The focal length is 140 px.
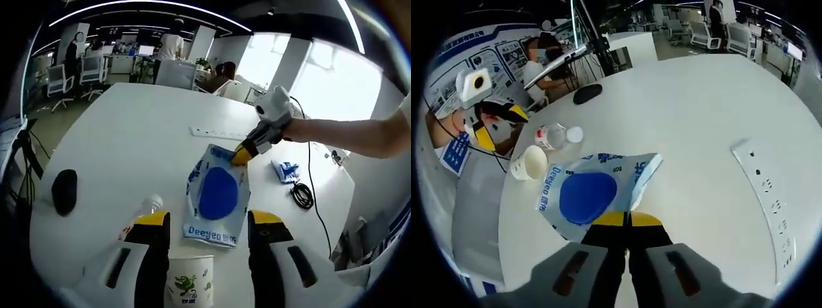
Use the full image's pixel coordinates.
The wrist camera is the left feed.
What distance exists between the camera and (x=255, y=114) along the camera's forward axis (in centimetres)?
94.9

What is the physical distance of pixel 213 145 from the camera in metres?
0.30

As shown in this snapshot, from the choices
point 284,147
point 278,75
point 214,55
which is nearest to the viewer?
point 284,147

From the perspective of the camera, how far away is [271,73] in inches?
107.15

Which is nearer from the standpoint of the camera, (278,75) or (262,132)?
(262,132)

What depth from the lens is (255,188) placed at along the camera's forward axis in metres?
0.35

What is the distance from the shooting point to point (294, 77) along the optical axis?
210.0 cm

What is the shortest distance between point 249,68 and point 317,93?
92.60 inches

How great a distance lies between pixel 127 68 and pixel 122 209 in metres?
5.34

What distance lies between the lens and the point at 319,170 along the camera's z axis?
0.63 m

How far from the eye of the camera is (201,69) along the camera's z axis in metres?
2.94

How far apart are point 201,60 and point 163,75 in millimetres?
2303

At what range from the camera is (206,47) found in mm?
4503

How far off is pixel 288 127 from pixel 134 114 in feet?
1.62

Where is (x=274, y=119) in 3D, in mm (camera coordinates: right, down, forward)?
(137, -71, 253)

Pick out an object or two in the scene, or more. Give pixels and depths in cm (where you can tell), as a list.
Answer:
- clear bottle [142, 211]
- flat wipes packet [217, 201]: 24.6 cm
- black mouse [63, 191]
- paper cup [188, 287]

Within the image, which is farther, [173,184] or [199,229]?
[173,184]

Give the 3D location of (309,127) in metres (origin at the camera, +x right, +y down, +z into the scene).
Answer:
(0.217, -0.057, 0.228)
